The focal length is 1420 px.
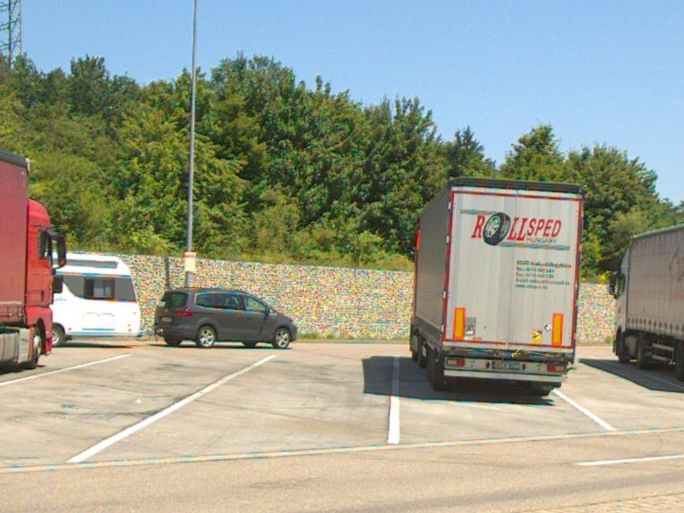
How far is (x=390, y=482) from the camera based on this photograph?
45.5 ft

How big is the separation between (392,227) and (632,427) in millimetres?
37117

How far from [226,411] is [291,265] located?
30.2m

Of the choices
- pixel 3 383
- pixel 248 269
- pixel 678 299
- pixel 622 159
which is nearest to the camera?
pixel 3 383

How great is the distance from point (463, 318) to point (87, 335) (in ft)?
53.2

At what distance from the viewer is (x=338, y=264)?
56523 millimetres

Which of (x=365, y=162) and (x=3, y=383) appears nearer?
(x=3, y=383)

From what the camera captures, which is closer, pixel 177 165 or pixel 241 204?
pixel 177 165

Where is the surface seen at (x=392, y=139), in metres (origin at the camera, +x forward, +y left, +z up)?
(60.50, -2.14, 4.73)

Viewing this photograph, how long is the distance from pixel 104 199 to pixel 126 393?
27.8 meters

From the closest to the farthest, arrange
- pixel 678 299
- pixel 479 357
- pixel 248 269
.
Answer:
pixel 479 357 → pixel 678 299 → pixel 248 269

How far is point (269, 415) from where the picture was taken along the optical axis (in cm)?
2189

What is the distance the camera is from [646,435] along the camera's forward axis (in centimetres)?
2091

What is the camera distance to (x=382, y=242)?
2334 inches

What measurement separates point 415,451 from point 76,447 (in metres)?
4.12

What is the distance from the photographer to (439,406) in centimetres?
2549

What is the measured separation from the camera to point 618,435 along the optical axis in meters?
21.0

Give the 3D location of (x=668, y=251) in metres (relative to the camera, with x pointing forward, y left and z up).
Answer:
(38.92, -9.04, 0.13)

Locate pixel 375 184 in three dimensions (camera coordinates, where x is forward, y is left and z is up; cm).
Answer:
(6015, -141, 288)

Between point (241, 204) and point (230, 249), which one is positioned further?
point (241, 204)

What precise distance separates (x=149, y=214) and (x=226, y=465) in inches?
1441

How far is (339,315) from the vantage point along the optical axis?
53825 millimetres

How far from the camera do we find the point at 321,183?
58.3m
